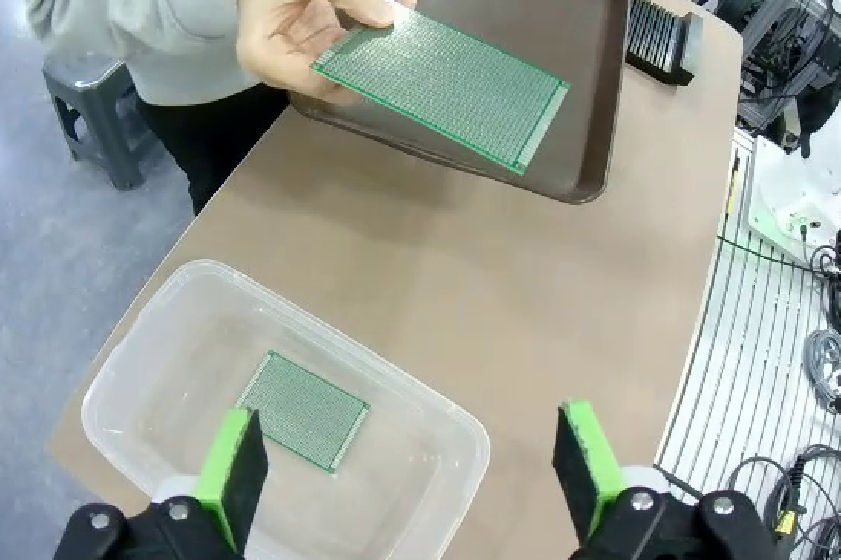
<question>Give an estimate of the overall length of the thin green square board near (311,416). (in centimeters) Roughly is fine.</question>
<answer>Maybe 12 centimeters.</answer>
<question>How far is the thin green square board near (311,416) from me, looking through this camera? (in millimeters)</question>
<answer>Around 527 millimeters.</answer>
